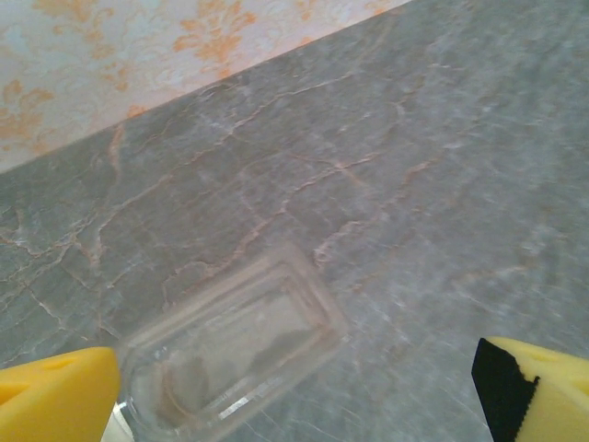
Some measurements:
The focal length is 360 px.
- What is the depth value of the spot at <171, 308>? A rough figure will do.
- 21 centimeters.
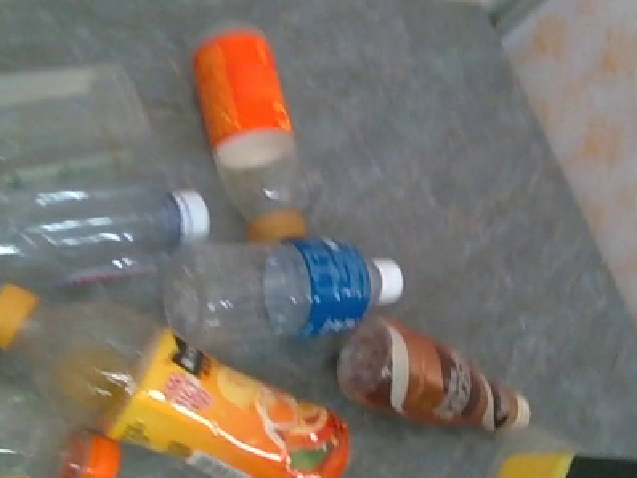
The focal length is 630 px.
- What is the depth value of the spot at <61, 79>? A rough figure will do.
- 37 centimeters.
